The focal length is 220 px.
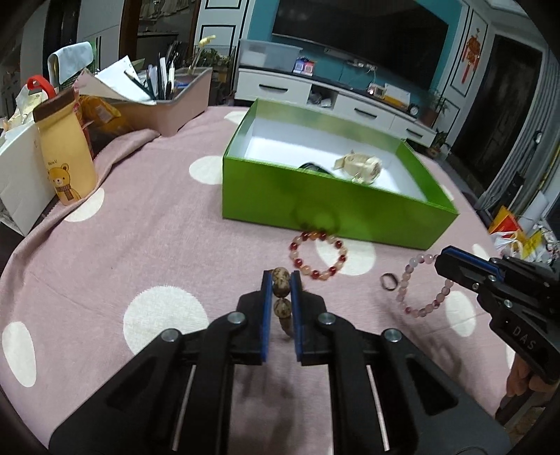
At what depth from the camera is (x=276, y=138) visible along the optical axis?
35.6cm

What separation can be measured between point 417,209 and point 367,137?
0.202 m

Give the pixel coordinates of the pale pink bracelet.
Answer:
(419,291)

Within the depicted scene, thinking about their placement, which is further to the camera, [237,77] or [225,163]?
[237,77]

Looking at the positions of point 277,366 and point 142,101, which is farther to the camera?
point 142,101

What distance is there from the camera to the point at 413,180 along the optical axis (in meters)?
0.299

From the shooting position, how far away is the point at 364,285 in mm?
196

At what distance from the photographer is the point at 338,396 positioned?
0.146ft

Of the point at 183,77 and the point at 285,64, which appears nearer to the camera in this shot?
the point at 183,77

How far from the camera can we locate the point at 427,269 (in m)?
0.227

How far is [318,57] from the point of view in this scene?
1.540m

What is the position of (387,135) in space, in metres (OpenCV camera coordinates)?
(0.196, -0.157, 0.335)

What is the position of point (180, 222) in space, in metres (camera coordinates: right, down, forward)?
(-0.102, 0.000, 0.204)

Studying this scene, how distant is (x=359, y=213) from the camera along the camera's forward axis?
20.5 centimetres

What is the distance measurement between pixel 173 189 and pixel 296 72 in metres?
1.747

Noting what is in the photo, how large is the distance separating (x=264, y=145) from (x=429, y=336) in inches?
14.08

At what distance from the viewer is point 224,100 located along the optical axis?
5.399 ft

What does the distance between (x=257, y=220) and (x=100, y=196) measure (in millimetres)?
205
